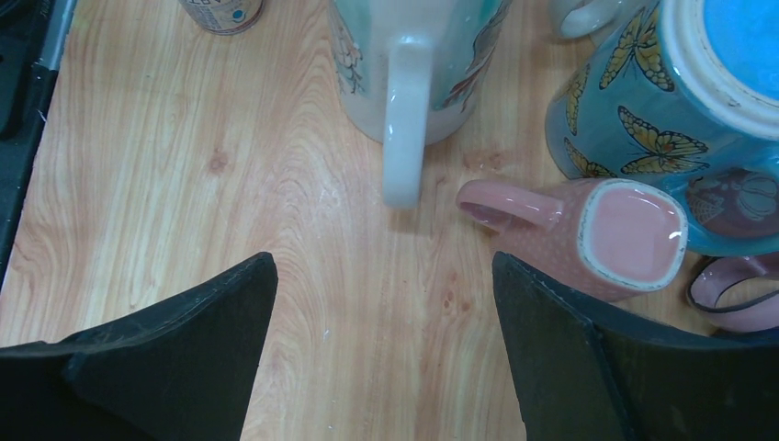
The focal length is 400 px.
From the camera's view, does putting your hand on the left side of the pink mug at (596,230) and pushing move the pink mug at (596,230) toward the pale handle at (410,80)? No.
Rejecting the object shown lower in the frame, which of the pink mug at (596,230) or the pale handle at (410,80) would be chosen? The pale handle.
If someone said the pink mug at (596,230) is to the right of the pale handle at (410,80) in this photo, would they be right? Yes.
